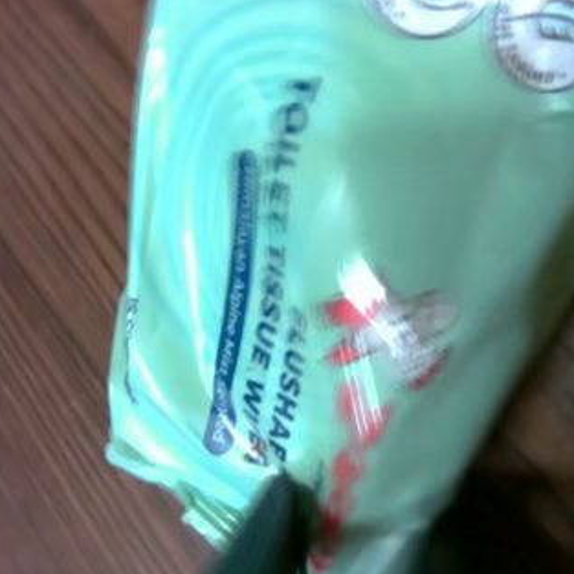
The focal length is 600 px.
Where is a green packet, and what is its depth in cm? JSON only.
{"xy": [411, 120], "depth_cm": 7.3}
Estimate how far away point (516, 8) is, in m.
0.068
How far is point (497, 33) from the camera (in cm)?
6.9
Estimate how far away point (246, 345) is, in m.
0.088
